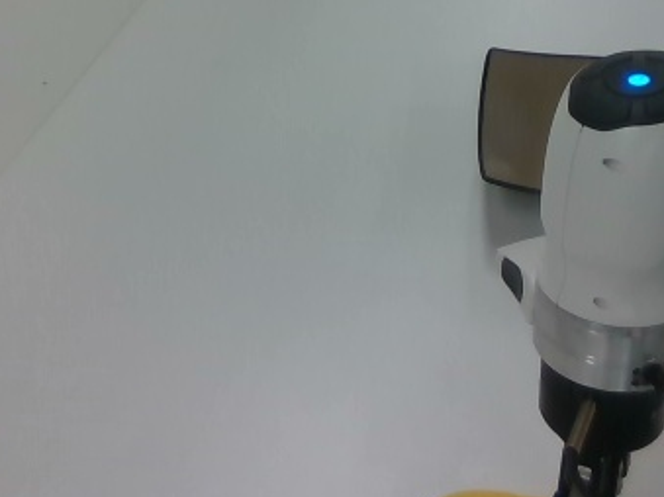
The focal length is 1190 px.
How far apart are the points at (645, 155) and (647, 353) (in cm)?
12.6
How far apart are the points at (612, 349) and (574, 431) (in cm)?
7.5
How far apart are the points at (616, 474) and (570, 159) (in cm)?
22.7
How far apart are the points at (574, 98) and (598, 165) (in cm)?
3.8
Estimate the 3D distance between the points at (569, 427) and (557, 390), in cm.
2.4
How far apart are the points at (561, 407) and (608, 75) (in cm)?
20.7
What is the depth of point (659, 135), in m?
0.591
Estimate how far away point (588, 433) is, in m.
0.692
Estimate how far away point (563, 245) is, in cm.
64.2
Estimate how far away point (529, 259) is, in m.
0.723
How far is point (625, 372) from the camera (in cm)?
65.7
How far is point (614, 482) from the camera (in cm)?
72.3
